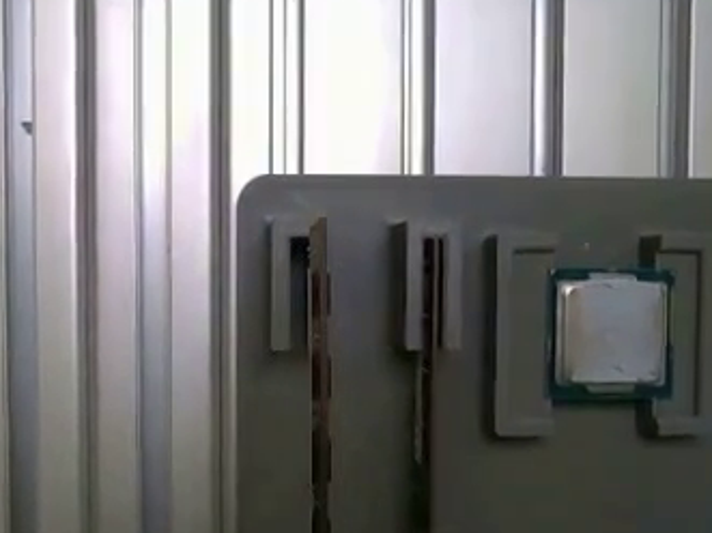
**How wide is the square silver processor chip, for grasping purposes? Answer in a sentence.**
The real width of the square silver processor chip is roughly 1.3 in.

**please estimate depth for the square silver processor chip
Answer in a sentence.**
The square silver processor chip has a depth from the camera of 9.4 in.

